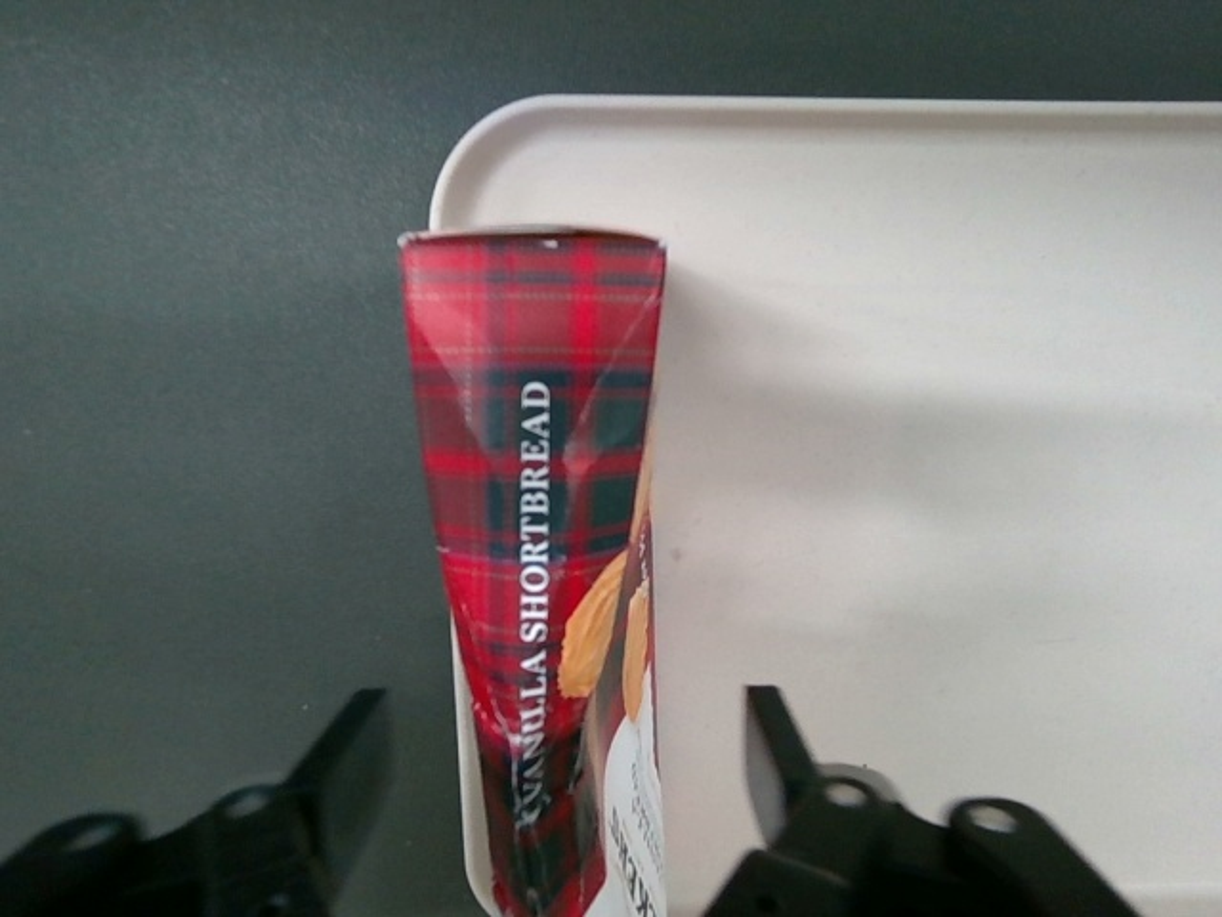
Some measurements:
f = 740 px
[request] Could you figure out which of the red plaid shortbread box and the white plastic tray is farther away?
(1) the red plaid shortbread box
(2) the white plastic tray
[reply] 2
